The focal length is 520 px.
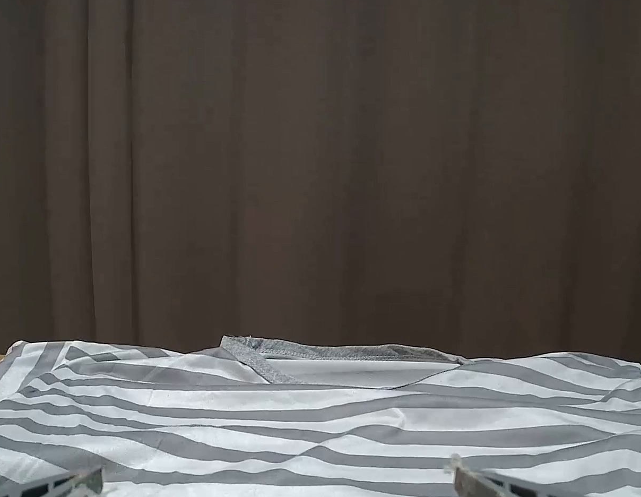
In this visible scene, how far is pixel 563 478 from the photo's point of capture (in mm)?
285

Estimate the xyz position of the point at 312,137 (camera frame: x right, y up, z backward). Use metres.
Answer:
(-0.015, 0.215, -1.021)

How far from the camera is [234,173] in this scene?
1010 millimetres

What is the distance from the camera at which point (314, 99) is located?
101.2 centimetres

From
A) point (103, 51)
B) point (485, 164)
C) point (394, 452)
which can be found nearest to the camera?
point (394, 452)

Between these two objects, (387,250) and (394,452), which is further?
(387,250)

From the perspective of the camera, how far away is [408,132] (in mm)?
1036

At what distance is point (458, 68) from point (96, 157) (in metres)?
0.70

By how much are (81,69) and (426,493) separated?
3.110 ft

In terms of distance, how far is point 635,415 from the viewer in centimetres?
35.9

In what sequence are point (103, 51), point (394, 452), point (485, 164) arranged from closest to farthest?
point (394, 452)
point (103, 51)
point (485, 164)

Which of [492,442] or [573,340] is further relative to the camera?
[573,340]

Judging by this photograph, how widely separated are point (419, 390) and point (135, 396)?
215 millimetres

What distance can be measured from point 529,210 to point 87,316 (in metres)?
0.91

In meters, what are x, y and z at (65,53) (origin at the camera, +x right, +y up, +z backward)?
(-0.461, 0.363, -0.924)

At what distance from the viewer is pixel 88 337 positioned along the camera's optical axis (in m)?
0.99

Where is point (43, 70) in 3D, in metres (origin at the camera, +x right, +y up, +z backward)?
(-0.509, 0.341, -0.934)

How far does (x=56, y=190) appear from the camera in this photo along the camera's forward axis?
0.95 metres

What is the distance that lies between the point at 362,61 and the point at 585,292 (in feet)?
2.14

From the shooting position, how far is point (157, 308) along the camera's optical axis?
1009mm

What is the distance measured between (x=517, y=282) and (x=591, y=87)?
1.334ft

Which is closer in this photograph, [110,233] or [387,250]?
[110,233]

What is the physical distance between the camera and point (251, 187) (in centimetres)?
101.8
